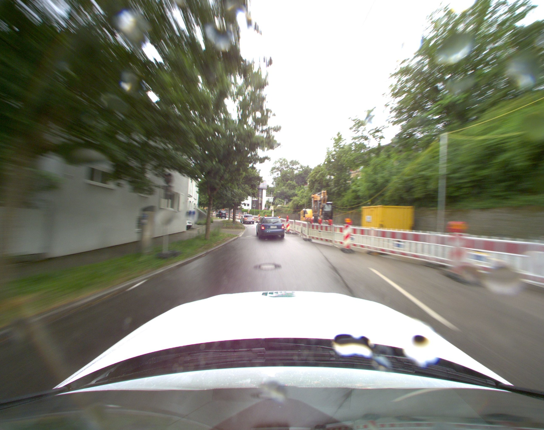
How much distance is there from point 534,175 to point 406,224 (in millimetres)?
5934

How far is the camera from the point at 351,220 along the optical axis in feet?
76.0

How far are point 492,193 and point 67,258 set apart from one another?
656 inches

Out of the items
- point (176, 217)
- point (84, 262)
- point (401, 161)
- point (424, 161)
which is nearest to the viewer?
point (84, 262)

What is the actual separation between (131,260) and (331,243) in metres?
8.60

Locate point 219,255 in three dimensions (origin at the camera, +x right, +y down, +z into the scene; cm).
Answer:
(-218, 159, 787)

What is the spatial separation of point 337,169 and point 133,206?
23.7 metres

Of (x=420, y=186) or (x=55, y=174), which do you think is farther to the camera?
(x=420, y=186)

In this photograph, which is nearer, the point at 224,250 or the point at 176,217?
the point at 224,250

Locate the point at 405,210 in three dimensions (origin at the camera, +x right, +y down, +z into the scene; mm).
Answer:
(8331, -188, 13072)

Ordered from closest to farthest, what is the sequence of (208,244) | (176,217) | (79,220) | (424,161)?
(79,220), (208,244), (424,161), (176,217)

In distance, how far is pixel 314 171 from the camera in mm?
32671

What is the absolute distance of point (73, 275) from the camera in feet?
15.3

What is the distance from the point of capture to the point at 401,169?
14.3 metres

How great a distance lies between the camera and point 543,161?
7.20 metres

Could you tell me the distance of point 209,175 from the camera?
10.1 m

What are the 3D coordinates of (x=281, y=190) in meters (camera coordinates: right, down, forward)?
(2.16, -8.76, 75.98)

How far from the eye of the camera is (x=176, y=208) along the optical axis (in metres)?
14.1

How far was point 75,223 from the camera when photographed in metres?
7.14

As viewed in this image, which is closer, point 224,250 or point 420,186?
point 224,250

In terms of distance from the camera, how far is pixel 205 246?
9446mm

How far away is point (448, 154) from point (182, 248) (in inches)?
560

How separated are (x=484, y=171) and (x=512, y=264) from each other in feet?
15.6
